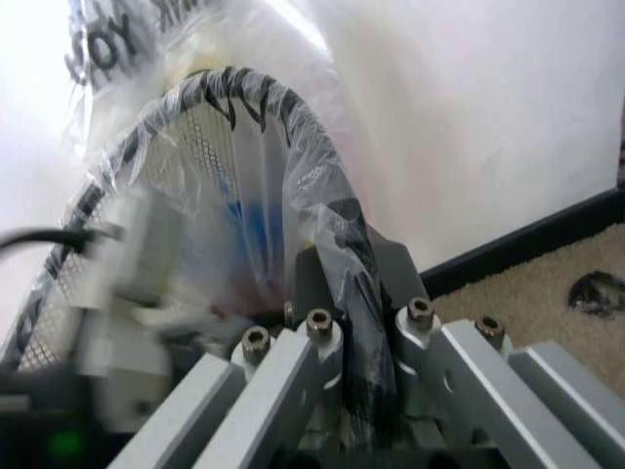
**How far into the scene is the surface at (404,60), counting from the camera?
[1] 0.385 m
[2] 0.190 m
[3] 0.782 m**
1

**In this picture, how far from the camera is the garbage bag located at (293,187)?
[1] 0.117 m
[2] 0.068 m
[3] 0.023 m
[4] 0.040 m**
1

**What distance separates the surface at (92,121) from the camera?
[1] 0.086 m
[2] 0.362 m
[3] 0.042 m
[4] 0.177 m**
2

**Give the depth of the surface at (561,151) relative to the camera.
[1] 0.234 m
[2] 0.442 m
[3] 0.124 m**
2

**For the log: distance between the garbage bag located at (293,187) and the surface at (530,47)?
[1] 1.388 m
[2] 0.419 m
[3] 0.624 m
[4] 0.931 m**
2

